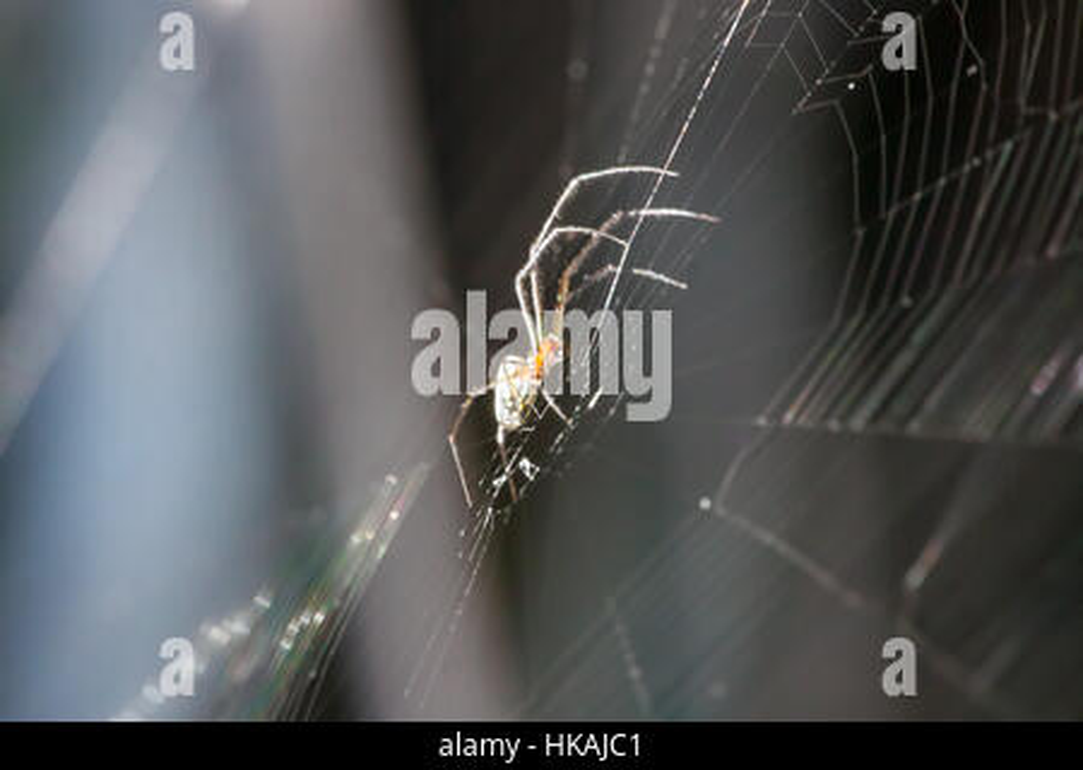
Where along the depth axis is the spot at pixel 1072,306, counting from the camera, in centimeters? Looks like 9.9 cm.
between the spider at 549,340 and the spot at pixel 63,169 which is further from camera The spot at pixel 63,169 is more distant.
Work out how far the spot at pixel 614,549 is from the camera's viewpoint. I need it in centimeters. Approximately 17.8 cm.
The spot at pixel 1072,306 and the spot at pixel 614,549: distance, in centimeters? approx 8.6 cm
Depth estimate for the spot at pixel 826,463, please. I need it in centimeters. 14.1 cm, roughly.
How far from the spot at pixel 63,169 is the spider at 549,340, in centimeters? They're about 7.1 cm apart.
